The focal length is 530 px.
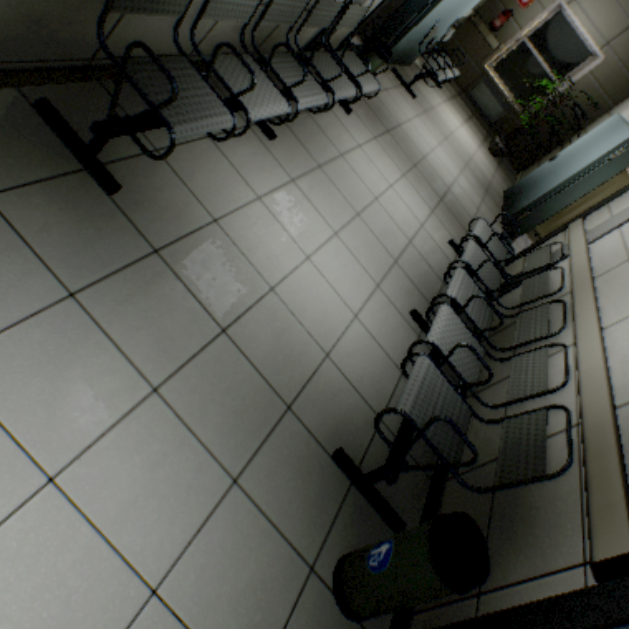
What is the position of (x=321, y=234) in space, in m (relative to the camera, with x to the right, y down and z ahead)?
(0.07, -0.59, 3.75)

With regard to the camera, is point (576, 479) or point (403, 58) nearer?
point (576, 479)

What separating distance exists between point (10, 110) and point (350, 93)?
2620 millimetres

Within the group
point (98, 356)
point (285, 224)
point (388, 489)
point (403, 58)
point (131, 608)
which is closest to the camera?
point (131, 608)

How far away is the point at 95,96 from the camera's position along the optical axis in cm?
284

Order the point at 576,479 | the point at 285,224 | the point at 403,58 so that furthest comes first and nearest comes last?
the point at 403,58 > the point at 285,224 > the point at 576,479

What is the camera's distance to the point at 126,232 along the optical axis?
2.56 metres

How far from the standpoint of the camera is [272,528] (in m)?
2.36

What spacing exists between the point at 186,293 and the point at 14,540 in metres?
1.19

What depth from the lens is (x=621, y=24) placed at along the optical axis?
8.16 metres

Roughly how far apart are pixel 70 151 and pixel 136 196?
1.14 ft

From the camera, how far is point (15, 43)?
2.27 metres

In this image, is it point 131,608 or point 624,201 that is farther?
point 624,201

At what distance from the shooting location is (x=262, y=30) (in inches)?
147

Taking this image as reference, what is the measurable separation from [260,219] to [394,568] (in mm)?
2061

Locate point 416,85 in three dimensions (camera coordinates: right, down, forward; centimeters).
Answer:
(161, -363, 783)

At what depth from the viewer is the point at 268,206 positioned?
11.4 ft

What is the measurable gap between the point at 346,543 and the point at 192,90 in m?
2.31

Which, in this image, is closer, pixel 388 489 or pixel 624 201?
pixel 388 489

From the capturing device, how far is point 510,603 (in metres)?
2.14

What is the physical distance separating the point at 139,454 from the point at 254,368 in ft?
2.38

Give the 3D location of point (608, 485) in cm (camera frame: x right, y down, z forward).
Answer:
(120, 69, 213)

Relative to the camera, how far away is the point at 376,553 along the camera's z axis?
7.61 ft
